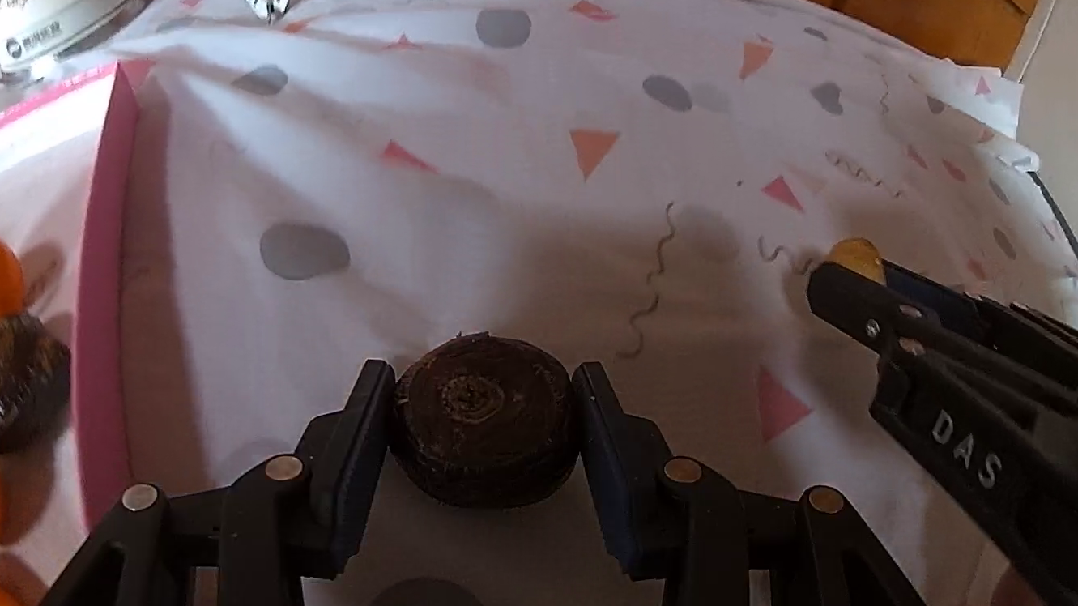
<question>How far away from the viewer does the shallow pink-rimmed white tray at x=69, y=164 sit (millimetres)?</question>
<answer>180</answer>
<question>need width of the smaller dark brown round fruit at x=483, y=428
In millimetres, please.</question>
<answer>40</answer>
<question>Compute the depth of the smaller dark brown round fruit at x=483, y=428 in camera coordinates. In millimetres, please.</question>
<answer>99</answer>
